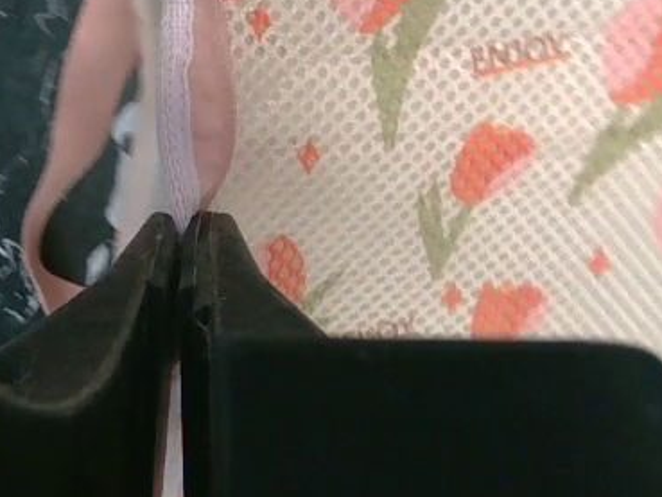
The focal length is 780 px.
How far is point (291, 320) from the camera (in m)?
0.092
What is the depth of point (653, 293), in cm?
18.8
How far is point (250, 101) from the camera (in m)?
0.162
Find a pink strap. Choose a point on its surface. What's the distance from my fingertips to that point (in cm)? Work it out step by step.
Where the fingertips would meet: pixel (183, 228), depth ≈ 14.9 cm
Pink strap: pixel (101, 49), depth ≈ 22.5 cm
Ahead = object depth - fingertip depth = 22.5 - 14.9 = 7.6 cm
Right of the fingertips ≈ -2.8 cm
Down from the fingertips ≈ -4.3 cm
Straight-line distance = √(ahead² + right² + down²) = √(7.6² + (-2.8)² + (-4.3)²) = 9.2 cm
